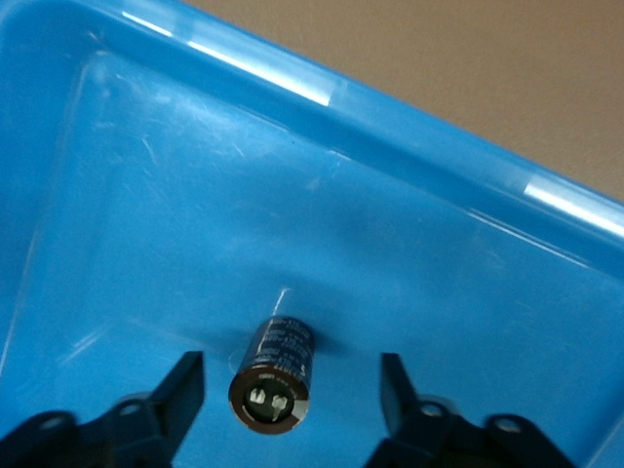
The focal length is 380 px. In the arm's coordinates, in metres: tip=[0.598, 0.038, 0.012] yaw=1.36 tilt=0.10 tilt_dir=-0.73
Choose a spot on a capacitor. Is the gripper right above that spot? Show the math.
Capacitor: at (274, 381)
Spot straight below the gripper: (291, 381)
Offset right in the picture ≈ -0.003 m
Offset up in the picture ≈ 0.014 m
Picture right, in the arm's axes = (cos(yaw), sin(yaw)) = (cos(1.36), sin(1.36)) = (0.209, 0.978)
Picture up, in the arm's axes = (-sin(yaw), cos(yaw)) = (-0.978, 0.209)
Move = offset right · picture right + offset up · picture up = -0.003 · (0.209, 0.978) + 0.014 · (-0.978, 0.209) = (-0.014, 0.000) m
Target = tip + move = (0.598, 0.038) + (-0.014, 0.000) = (0.584, 0.038) m
Length of the move = √((-0.014)² + 0.000²) = 0.014 m
Lined up (within 0.02 m)? 0.014 < 0.02, so yes
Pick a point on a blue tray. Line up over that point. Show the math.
Blue tray: at (430, 243)
Spot straight below the gripper: (291, 381)
Offset right in the picture ≈ 0.062 m
Offset up in the picture ≈ 0.057 m
Picture right, in the arm's axes = (cos(yaw), sin(yaw)) = (cos(1.36), sin(1.36)) = (0.209, 0.978)
Picture up, in the arm's axes = (-sin(yaw), cos(yaw)) = (-0.978, 0.209)
Move = offset right · picture right + offset up · picture up = 0.062 · (0.209, 0.978) + 0.057 · (-0.978, 0.209) = (-0.043, 0.073) m
Target = tip + move = (0.598, 0.038) + (-0.043, 0.073) = (0.555, 0.111) m
Length of the move = √((-0.043)² + 0.073²) = 0.085 m
Lined up to begin with (within 0.02 m)? 0.085 ≥ 0.02, so no
